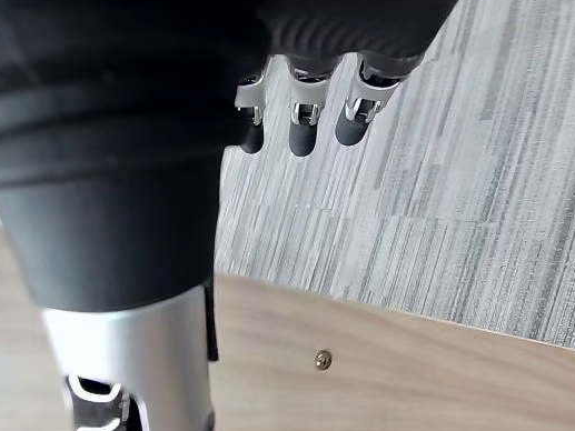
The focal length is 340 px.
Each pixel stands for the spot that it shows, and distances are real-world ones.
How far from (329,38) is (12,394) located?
0.180 metres

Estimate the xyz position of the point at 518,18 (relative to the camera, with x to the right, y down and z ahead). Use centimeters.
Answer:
(52.5, -45.0, 82.8)

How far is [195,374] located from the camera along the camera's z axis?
0.068 meters

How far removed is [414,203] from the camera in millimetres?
958

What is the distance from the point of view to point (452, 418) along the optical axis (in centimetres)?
22.8

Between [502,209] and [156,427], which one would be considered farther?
[502,209]

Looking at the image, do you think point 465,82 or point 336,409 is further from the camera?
point 465,82

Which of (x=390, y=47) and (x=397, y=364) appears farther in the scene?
(x=397, y=364)

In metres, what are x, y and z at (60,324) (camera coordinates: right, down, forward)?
(-0.041, 0.020, 0.056)

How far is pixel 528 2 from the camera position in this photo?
0.815 m

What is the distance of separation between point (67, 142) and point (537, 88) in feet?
3.066

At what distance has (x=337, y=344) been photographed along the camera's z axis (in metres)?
0.204

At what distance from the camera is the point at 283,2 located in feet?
0.199

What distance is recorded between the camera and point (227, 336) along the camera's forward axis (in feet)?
0.572

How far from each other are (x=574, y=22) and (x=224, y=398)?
3.118 ft

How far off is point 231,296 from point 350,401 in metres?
0.099

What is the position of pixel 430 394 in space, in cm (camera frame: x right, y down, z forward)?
(9.3, 11.8, 22.5)

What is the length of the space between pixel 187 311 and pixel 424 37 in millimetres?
90

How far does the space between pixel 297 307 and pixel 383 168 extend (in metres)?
0.969

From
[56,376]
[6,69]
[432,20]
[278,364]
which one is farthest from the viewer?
[278,364]

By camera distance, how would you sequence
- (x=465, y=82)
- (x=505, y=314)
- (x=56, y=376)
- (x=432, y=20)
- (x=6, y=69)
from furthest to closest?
1. (x=465, y=82)
2. (x=505, y=314)
3. (x=56, y=376)
4. (x=432, y=20)
5. (x=6, y=69)

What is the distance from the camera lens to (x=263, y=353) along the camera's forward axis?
182mm

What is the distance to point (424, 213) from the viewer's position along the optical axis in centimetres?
92.5
